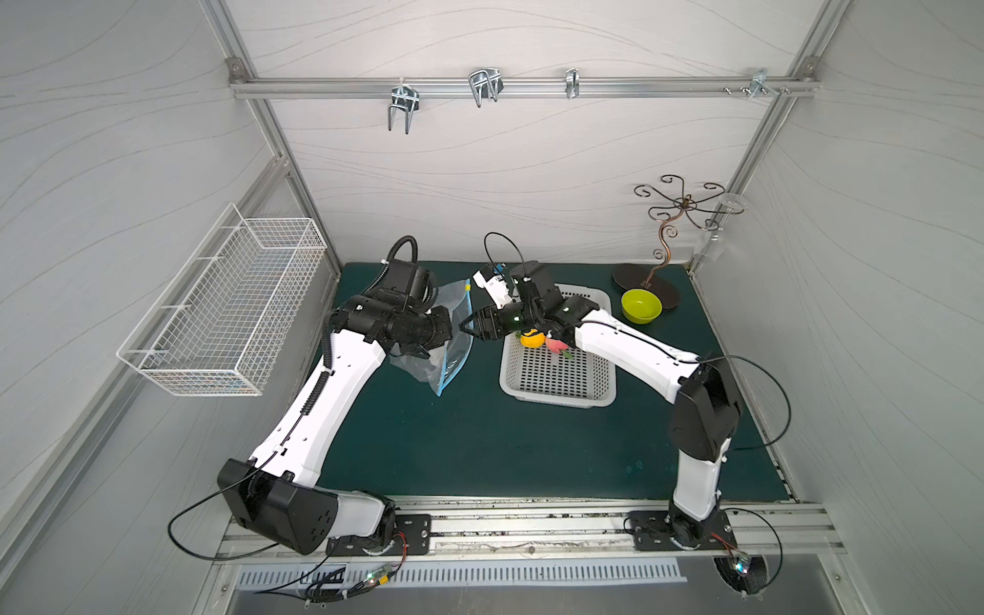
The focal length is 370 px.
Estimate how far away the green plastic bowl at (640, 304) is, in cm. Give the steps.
Opposite edges: (626, 290), (655, 319)
Real span ≈ 11.7 cm
Apparent span = √((655 - 626)² + (319 - 290)²) = 41 px
Distance from the camera = focal length · real span / apparent span = 370 · 11.7 / 41 = 105.6 cm
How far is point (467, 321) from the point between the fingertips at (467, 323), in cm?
4.7
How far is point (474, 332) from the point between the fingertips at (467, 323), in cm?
5.8
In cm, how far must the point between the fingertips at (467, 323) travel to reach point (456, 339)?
6.9
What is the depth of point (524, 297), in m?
0.67
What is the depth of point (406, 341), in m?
0.56
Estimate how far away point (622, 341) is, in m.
0.56
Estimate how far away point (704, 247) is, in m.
1.08
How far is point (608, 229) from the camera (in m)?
1.18
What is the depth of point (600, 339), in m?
0.58
